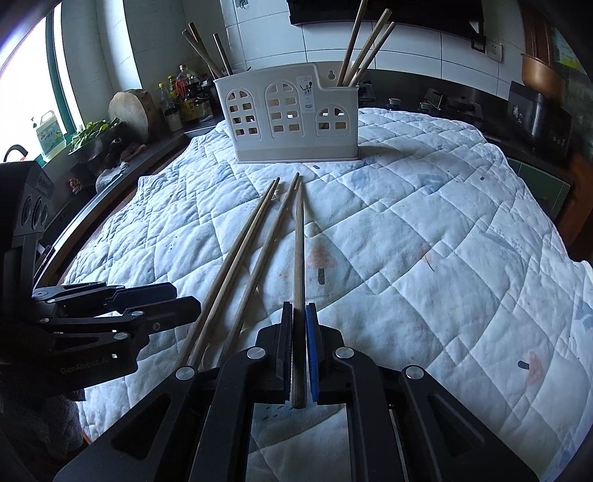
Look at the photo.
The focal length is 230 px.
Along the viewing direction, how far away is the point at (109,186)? 51.6 cm
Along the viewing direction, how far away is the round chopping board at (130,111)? 61.4 cm
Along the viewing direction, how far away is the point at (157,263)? 21.1 cm
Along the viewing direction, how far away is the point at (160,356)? 14.1 cm
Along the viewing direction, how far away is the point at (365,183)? 25.3 cm
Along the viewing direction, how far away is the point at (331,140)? 28.0 cm
